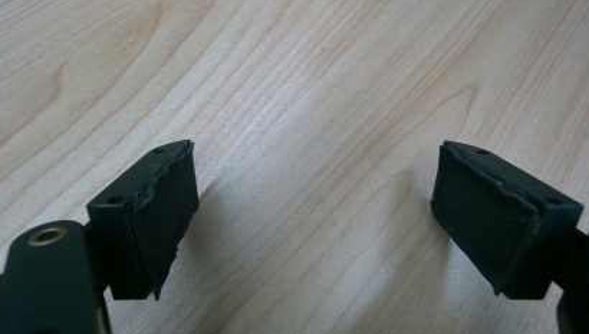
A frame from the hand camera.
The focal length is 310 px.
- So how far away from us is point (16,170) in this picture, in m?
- about 0.110m
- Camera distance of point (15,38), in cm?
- about 13.4cm
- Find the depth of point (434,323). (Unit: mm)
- about 93mm
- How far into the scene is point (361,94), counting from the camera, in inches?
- about 4.9in
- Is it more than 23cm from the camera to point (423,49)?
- no
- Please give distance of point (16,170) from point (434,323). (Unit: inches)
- about 5.9in
